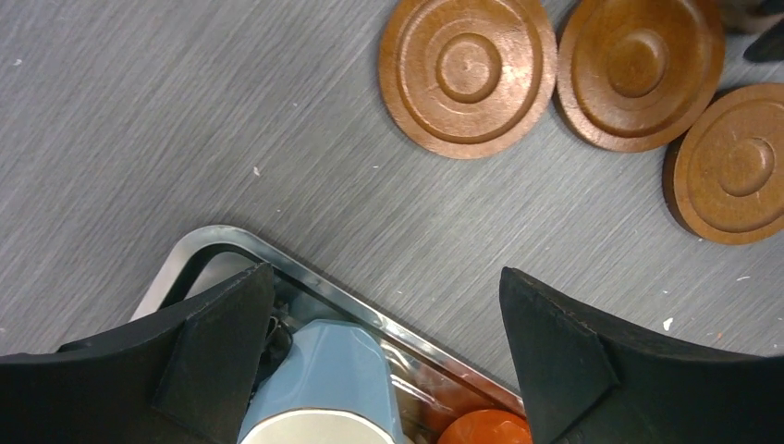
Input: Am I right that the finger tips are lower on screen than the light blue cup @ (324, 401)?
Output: No
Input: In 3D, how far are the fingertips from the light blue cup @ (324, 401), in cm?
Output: About 6.9 centimetres
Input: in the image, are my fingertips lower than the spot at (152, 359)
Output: No
